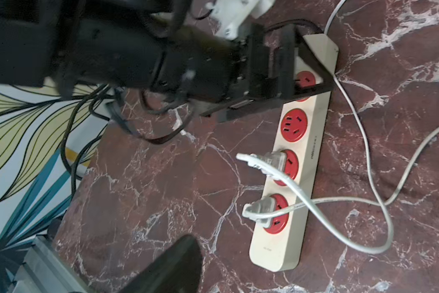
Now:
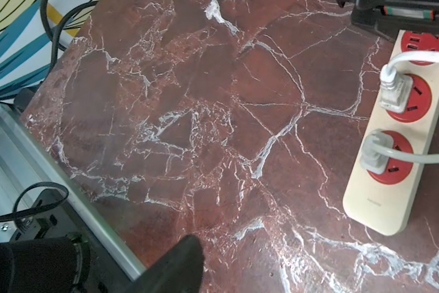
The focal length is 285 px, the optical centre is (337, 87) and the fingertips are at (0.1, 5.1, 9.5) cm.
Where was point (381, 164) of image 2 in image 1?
[266, 221]
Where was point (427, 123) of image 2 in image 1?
[296, 183]
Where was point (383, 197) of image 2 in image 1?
[272, 244]
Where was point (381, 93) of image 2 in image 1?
[266, 173]
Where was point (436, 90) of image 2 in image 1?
[301, 158]
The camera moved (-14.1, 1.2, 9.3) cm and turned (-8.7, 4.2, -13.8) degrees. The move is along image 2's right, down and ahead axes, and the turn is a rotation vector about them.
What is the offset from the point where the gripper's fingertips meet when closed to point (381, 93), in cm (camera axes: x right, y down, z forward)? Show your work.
Same point in image 1: (266, 173)
Lens distortion: small
Corrected for the turn = (266, 173) rotated by (8.7, -4.2, 13.8) degrees = (233, 108)
Parallax in x = 233 - 381 = -148 px
Pixels from centre = 233 - 337 = -104 px
Depth = (focal length * move right - pixels from centre * move ahead) / parallax = (285 * (-14.1) - (-104) * 9.3) / (-148) = (-4018.5 - (-967.2)) / (-148) = -3051.3 / (-148) = 20.6 cm
Right of the camera = (x - centre x) * depth / focal length = (381 - 337) * 20.6 / 285 = 3.2 cm
Down from the camera = (y - centre y) * depth / focal length = (93 - 87) * 20.6 / 285 = 0.4 cm
Offset = (right, down, depth) - fingertips = (3.2, 0.4, 20.6) - (0.1, 5.1, 9.5) = (3.1, -4.7, 11.1) cm
If I closed now, would that point be between the fingertips? no
